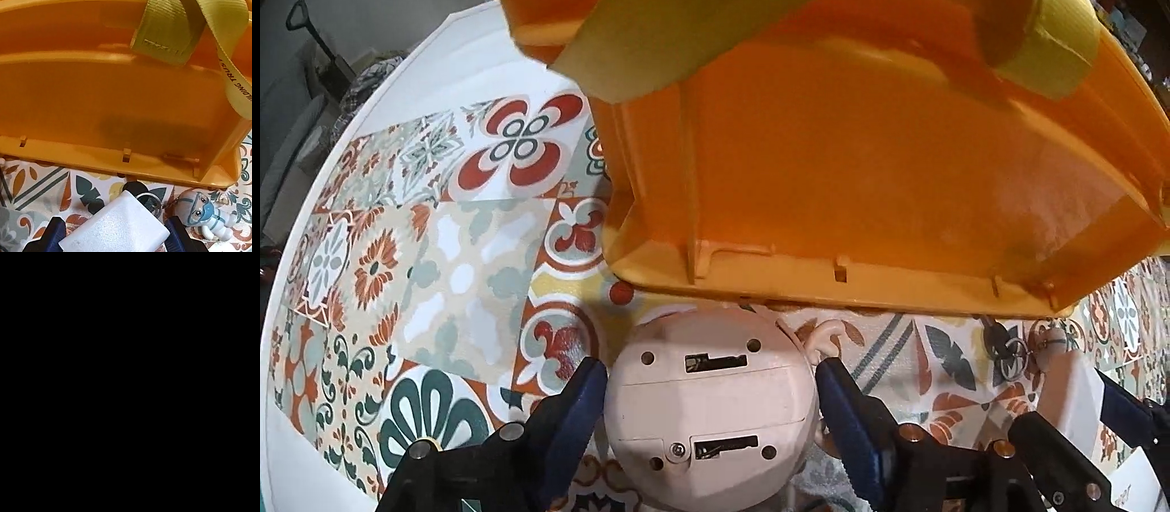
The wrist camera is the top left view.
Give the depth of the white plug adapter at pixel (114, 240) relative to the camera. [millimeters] 92 millimeters
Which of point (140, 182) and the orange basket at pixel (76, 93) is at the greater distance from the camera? Point (140, 182)
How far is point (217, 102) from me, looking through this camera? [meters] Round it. 0.10 meters
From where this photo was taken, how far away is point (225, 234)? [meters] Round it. 0.14 meters
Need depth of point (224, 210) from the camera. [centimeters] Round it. 16 centimeters
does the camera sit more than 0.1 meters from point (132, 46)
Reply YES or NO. NO
